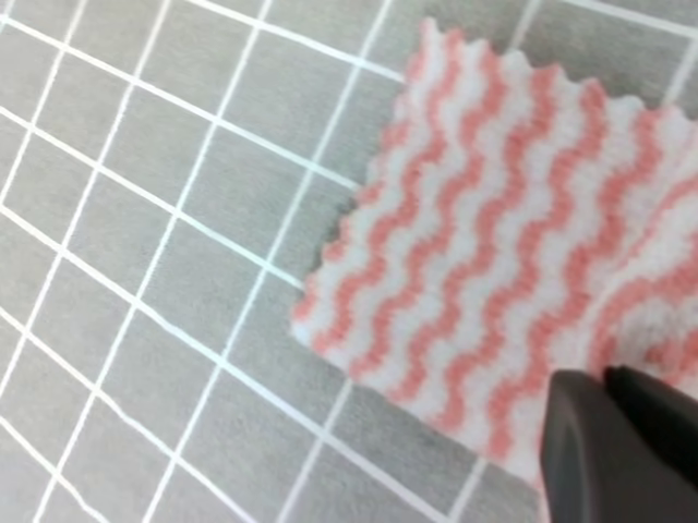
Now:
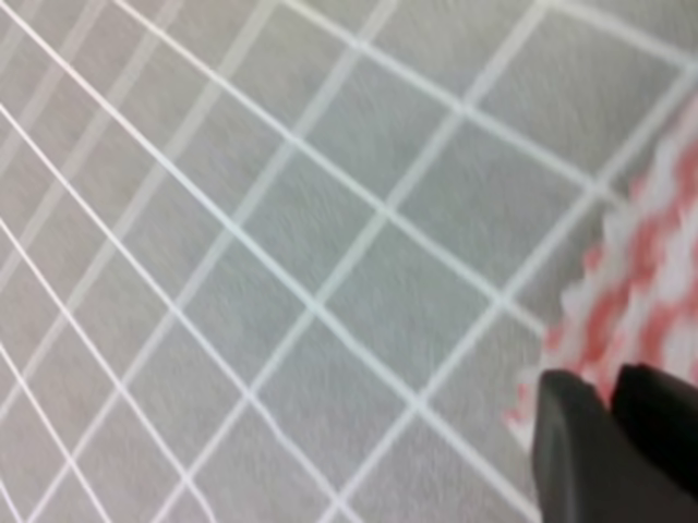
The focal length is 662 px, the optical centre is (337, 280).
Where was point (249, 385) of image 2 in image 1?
[94, 381]
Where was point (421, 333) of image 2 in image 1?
[217, 305]
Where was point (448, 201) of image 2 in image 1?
[221, 196]
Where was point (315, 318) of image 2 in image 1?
[138, 313]
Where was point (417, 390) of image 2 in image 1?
[220, 351]
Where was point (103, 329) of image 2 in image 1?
out of view
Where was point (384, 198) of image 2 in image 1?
[175, 204]
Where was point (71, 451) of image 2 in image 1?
out of view
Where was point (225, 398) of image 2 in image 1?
[77, 398]
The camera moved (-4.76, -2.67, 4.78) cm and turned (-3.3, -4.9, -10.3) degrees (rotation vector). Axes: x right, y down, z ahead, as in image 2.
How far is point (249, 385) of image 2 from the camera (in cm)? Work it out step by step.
Match in image 1: (94, 381)
Lens distortion: small
Corrected for the turn = (94, 381) rotated by (3.3, 4.9, 10.3) degrees = (147, 302)
Shift in x = 147 - 249 = -102 px
Pixels from centre = 147 - 337 = -190 px
Depth = (focal length * move right - pixels from centre * move ahead) / shift = (662 * (-4.76) - (-190) * 4.78) / (-102) = (-3151.12 - (-908.2)) / (-102) = -2242.92 / (-102) = 22.0 cm
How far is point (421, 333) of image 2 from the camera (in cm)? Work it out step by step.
Match in image 1: (217, 305)
Lens distortion: small
Corrected for the turn = (217, 305) rotated by (3.3, 4.9, 10.3) degrees = (275, 250)
Shift in x = 275 - 421 = -146 px
Pixels from centre = 275 - 337 = -62 px
Depth = (focal length * move right - pixels from centre * move ahead) / shift = (662 * (-4.76) - (-62) * 4.78) / (-146) = (-3151.12 - (-296.36)) / (-146) = -2854.76 / (-146) = 19.6 cm
